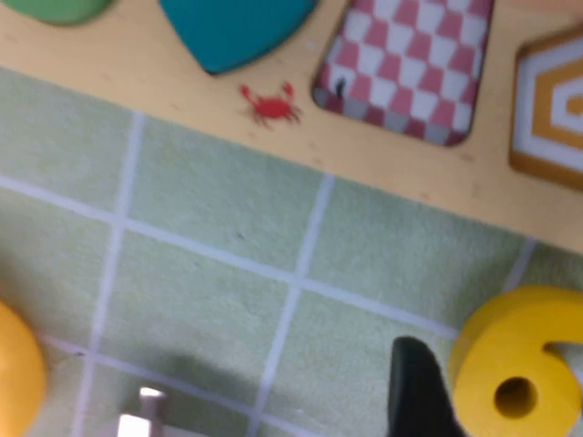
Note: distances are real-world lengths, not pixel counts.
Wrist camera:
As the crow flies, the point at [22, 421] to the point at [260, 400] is 6 centimeters.
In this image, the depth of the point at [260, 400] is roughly 15 centimeters.
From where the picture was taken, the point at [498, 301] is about 13 centimeters away.
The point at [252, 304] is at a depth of 14 centimeters.
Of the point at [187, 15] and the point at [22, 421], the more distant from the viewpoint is the point at [22, 421].
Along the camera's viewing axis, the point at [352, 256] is 14 centimeters out.
